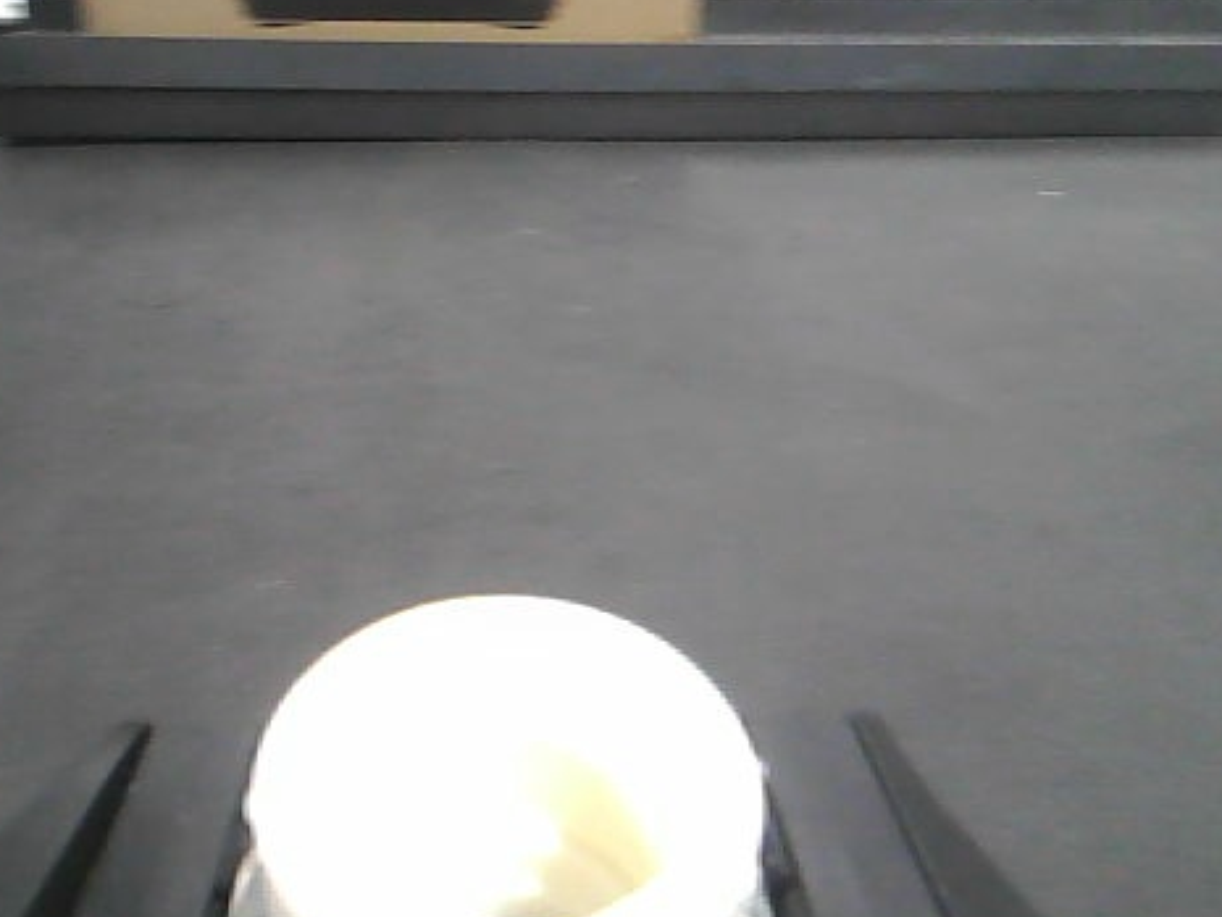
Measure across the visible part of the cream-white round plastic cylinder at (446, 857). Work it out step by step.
Actual size: about 3.4 cm
Opposite edges: (261, 857), (755, 857)
Size in the image = 755 - 261 = 494 px
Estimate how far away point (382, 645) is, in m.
0.110
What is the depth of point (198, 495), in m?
0.622
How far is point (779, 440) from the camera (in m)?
0.671
